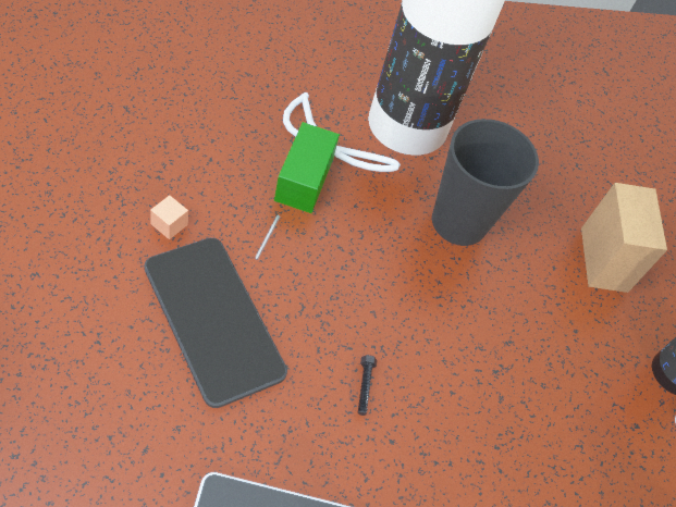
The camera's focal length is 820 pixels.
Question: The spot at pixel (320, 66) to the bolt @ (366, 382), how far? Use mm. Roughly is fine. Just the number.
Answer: 388

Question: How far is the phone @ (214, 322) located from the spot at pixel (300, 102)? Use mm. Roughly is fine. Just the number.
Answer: 287

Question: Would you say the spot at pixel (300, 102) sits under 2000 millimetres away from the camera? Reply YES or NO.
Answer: YES

